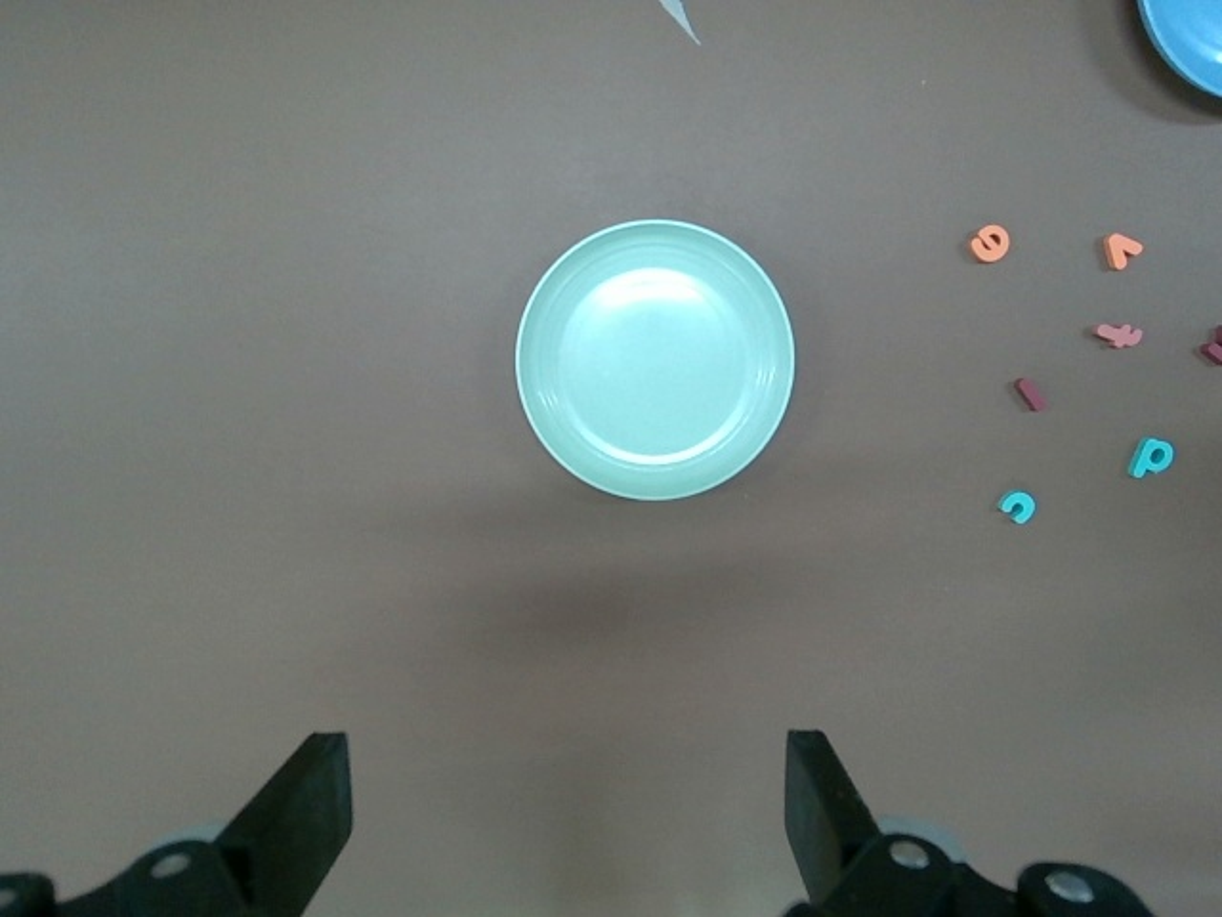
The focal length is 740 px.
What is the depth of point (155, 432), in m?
0.552
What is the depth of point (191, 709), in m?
0.591
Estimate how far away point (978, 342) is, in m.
0.549
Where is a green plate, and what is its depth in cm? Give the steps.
Pixel: (653, 362)
Edges: (514, 361), (795, 361)
Size in the image = 795 − 514 = 281 px
True size ≈ 19.9 cm
Distance from the camera = focal length × true size ÷ size in the image = 740 × 19.9 ÷ 281 = 52.4 cm
